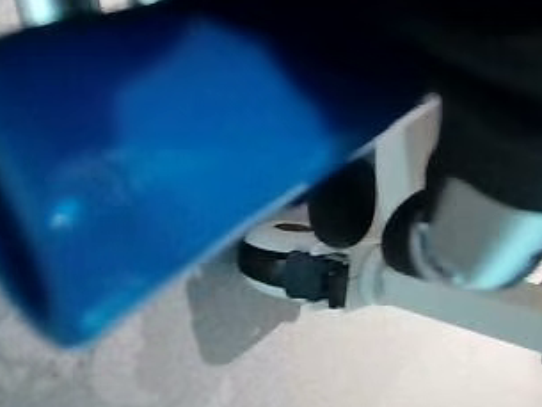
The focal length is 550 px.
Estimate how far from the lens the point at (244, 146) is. Around 7.9 cm.
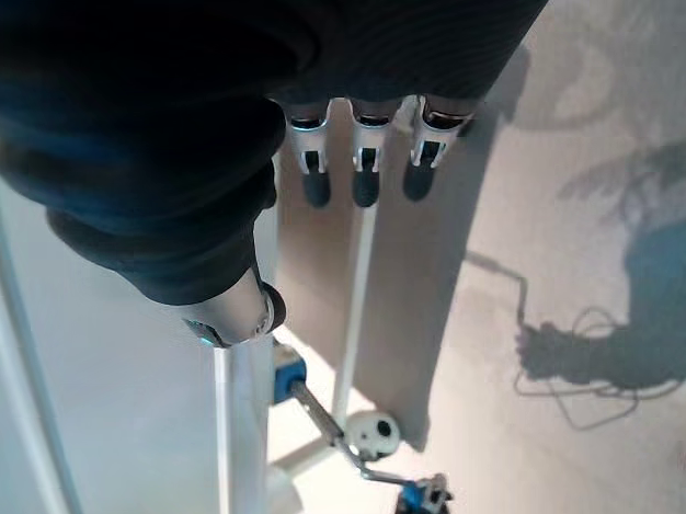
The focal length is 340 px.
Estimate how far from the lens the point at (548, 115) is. Around 53.1 cm.
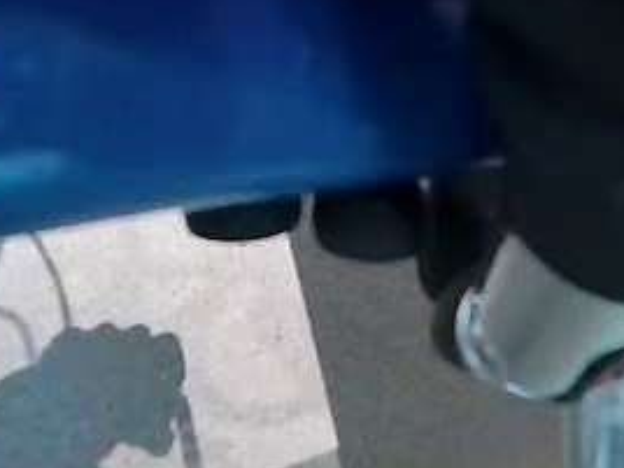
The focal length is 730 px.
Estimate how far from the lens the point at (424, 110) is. Around 9.2 cm.
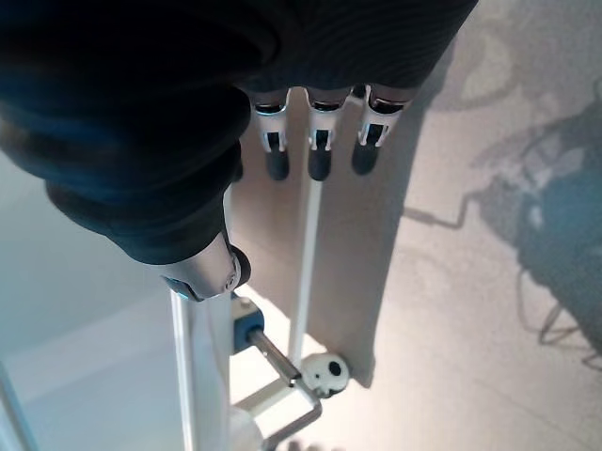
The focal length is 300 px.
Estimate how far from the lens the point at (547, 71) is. Around 41.4 cm.
